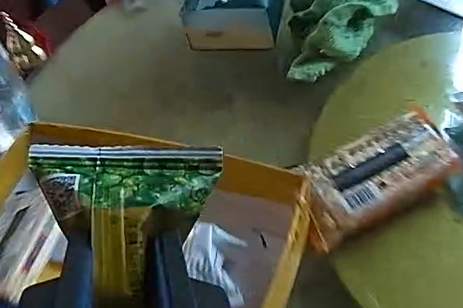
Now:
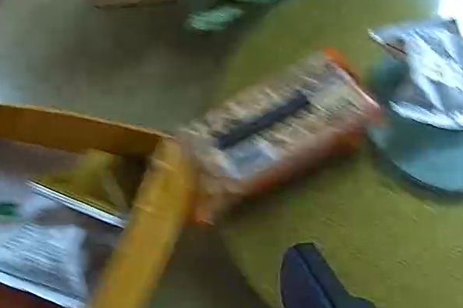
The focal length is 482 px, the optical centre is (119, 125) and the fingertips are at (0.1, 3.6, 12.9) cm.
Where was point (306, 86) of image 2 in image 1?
[400, 138]
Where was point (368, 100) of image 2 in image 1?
[451, 152]
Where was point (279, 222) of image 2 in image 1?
[376, 252]
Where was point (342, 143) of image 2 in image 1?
[429, 187]
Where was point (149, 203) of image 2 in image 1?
[291, 233]
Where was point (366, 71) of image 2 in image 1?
[445, 127]
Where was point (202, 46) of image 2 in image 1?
[297, 94]
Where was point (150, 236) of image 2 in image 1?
[290, 261]
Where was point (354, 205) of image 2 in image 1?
[436, 239]
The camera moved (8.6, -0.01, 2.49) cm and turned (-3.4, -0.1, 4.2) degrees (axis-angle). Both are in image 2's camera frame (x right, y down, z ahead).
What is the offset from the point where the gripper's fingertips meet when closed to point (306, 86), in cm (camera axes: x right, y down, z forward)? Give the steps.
In image 1: (400, 138)
Lens distortion: too large to triangulate
Estimated depth ≈ 27.0 cm
Right of the camera ≈ 11.1 cm
Down from the camera ≈ -2.3 cm
From the fingertips = (right, down, depth) - fingertips = (11.1, -2.3, 27.0) - (0.1, 3.6, 12.9) = (11.0, -5.9, 14.1) cm
Between the fingers? no
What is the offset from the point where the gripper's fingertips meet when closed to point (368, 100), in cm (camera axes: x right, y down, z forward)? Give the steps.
In image 1: (451, 152)
Lens distortion: too large to triangulate
Estimated depth ≈ 24.9 cm
Right of the camera ≈ 14.3 cm
Down from the camera ≈ -1.4 cm
From the fingertips = (right, down, depth) - fingertips = (14.3, -1.4, 24.9) - (0.1, 3.6, 12.9) = (14.2, -5.0, 12.0) cm
Between the fingers? no
